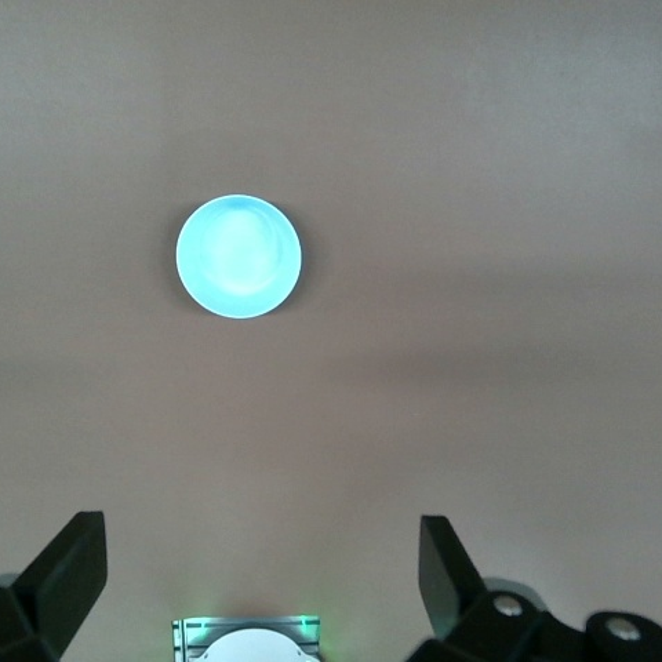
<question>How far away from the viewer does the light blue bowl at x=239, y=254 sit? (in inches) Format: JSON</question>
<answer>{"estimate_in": 21.9}</answer>
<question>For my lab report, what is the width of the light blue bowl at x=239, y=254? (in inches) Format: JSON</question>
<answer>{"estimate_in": 4.7}</answer>
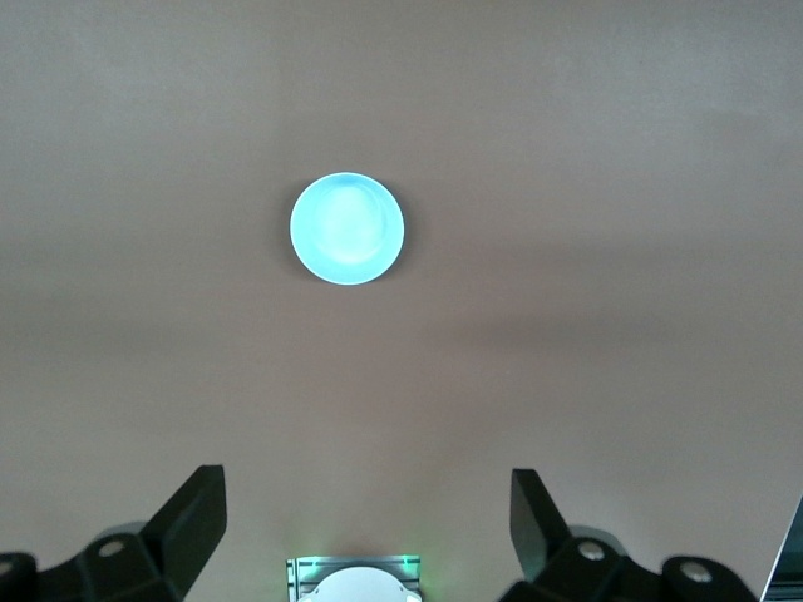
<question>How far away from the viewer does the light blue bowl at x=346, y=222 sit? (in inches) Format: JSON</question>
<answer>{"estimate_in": 21.8}</answer>
